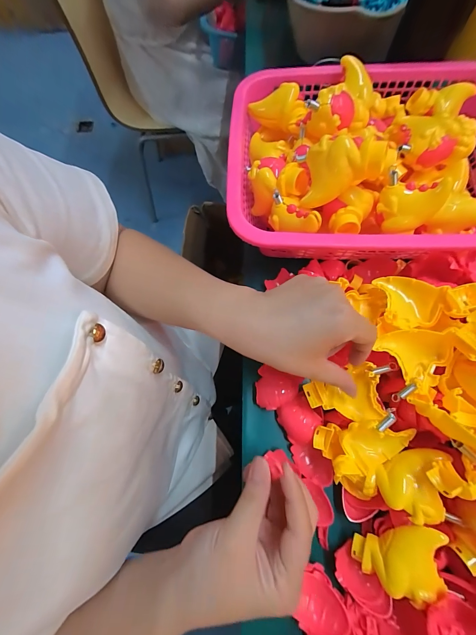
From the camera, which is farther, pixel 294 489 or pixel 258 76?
pixel 258 76

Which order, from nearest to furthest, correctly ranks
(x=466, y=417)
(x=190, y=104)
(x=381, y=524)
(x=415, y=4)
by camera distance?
(x=466, y=417)
(x=381, y=524)
(x=415, y=4)
(x=190, y=104)

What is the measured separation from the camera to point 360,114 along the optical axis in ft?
0.950

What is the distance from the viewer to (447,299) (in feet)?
0.785

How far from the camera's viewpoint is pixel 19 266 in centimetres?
16.0

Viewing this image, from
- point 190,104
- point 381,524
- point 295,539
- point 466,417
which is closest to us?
point 295,539

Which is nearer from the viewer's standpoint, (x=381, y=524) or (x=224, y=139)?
(x=381, y=524)

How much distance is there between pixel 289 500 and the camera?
0.640 ft

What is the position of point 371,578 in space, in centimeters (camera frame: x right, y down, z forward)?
(11.6, 22.8, 23.9)

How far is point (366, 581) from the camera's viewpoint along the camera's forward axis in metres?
0.238

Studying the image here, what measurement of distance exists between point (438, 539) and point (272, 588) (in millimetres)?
135

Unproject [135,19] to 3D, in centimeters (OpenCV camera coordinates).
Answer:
(-24.5, -71.1, 65.3)

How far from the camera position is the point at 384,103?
347 millimetres

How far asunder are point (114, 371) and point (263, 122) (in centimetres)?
34.4

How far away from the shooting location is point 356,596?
230mm

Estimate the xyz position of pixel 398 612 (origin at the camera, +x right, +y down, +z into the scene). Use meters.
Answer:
(0.140, 0.256, 0.237)

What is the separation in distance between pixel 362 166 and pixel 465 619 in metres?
0.364

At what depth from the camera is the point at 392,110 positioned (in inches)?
13.83

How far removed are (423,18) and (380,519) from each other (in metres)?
0.588

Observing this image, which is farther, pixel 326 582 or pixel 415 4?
pixel 415 4

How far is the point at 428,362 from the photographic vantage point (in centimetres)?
23.6

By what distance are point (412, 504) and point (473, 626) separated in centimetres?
8.4

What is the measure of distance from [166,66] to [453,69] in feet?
2.359
